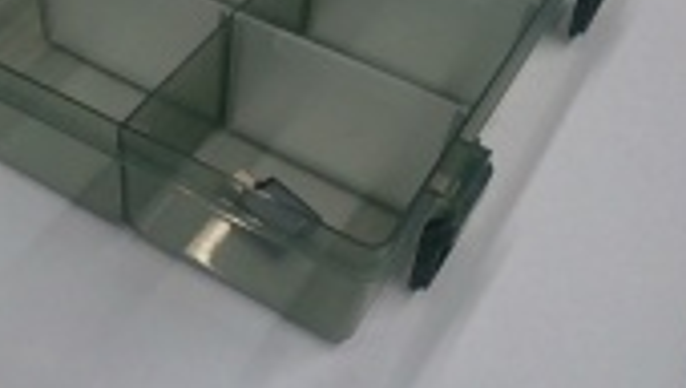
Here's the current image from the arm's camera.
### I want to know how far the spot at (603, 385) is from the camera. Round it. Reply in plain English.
It's 9 inches away.

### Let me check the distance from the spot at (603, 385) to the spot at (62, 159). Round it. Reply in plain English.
6 inches or so.

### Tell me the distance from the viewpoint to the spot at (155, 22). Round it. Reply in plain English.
Somewhere near 9 inches.

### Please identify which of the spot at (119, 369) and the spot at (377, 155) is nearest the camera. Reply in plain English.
It looks like the spot at (119, 369) is nearer.

